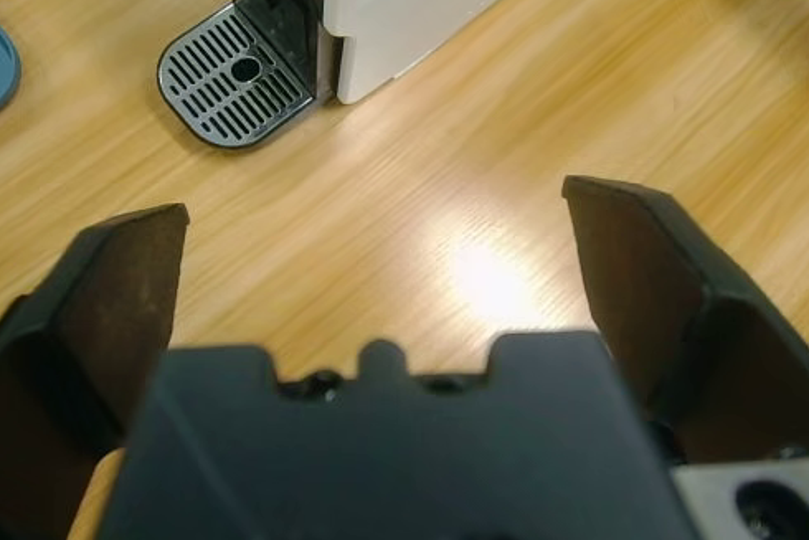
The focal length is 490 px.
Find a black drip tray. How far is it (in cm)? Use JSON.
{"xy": [227, 81], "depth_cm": 31.5}
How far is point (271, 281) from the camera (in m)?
0.327
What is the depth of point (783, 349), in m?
0.066
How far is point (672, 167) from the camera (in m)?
0.382
